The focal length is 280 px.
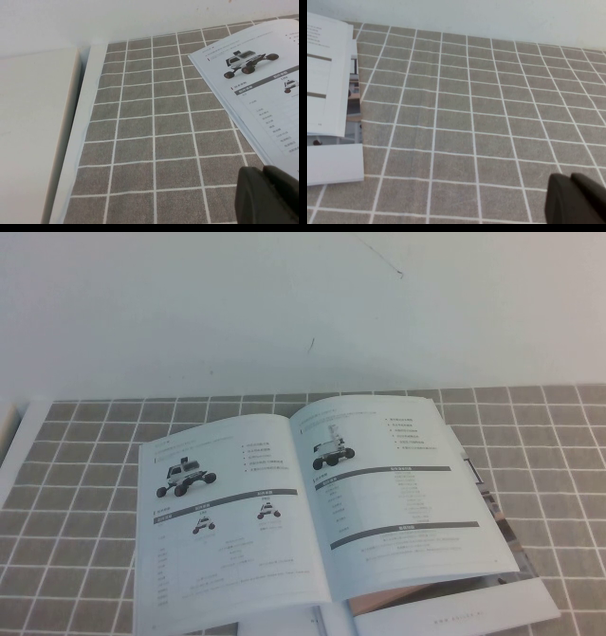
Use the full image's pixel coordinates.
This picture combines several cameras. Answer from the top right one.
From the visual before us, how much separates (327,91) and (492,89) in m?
0.231

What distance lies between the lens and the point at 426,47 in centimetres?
50.8

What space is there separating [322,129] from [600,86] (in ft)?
1.450

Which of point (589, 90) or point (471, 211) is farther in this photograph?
point (589, 90)

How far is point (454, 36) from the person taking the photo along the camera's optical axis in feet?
1.836

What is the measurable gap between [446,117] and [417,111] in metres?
0.038

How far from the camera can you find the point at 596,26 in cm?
57.2

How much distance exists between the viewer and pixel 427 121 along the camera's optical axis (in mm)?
358

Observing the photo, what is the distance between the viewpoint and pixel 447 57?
49.2 cm

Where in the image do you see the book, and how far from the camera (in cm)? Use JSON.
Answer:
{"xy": [334, 164], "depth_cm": 27.8}

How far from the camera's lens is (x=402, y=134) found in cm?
33.3

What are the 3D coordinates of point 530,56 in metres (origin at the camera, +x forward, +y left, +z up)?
(0.542, -0.143, 0.117)

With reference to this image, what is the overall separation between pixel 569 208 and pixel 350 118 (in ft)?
0.957

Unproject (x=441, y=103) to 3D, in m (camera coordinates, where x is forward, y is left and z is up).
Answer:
(0.391, 0.019, 0.020)

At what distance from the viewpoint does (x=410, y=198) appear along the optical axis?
27.1cm

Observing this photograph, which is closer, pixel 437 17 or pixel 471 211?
pixel 471 211

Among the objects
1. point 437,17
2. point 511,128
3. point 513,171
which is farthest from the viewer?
point 437,17

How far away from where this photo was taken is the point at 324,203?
0.835ft
